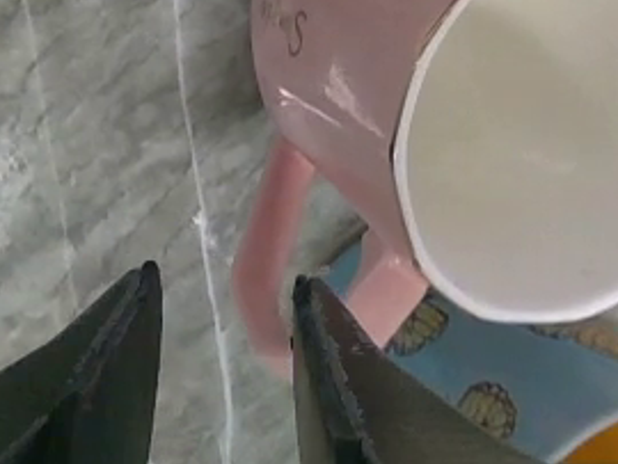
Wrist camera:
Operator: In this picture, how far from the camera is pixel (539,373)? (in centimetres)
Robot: The camera is 21.3cm from pixel (539,373).
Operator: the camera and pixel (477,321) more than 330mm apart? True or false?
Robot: False.
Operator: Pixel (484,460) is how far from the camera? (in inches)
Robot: Looks like 3.1in.
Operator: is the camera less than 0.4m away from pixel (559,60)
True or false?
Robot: True.
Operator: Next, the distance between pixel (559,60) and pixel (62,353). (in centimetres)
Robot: It's about 14.7cm.
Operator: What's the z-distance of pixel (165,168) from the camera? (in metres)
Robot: Roughly 0.258m.
